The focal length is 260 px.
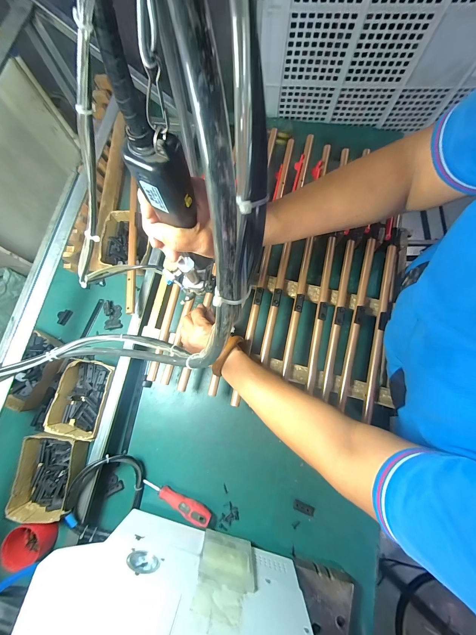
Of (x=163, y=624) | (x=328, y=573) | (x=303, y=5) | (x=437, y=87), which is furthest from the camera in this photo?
(x=437, y=87)

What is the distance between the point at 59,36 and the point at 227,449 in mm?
896

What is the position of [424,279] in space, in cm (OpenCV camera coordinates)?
(24.1, -4.9, 33.8)

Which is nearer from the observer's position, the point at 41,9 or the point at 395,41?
the point at 41,9

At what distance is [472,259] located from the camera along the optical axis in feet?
0.808

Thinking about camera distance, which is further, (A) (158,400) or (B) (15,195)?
(B) (15,195)

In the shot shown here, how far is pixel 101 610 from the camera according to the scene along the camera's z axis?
0.296 metres

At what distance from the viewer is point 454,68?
649 millimetres

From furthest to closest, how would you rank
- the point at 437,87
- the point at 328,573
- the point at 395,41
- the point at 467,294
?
the point at 437,87, the point at 395,41, the point at 328,573, the point at 467,294

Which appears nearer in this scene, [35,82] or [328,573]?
[328,573]

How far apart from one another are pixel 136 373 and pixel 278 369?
0.923 feet

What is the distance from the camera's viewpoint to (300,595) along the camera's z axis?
39.0 centimetres

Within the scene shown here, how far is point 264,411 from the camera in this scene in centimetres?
37.3

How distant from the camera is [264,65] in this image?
0.654 m

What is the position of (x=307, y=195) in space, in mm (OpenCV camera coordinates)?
(82, -144, 310)

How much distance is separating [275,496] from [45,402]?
497 mm

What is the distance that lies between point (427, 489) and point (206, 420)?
401 millimetres

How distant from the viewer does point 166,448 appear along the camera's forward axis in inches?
20.49

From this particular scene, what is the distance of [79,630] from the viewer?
10.81 inches

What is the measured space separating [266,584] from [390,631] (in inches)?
62.09

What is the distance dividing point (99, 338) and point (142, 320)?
0.360 feet

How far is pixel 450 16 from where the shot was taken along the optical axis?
21.87 inches

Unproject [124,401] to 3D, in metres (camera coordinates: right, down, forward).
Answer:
(-0.220, 0.163, 0.510)
